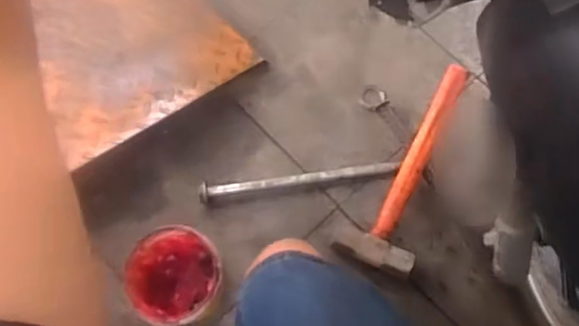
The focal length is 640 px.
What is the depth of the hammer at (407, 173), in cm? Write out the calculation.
Edges: (464, 67), (365, 264)
Real span across the line of sight ~ 32.1 cm
Span in pixels = sqrt((464 - 365)**2 + (264 - 67)**2) = 220 px
Distance = focal length * real span / span in pixels = 640 * 32.1 / 220 = 93.4 cm
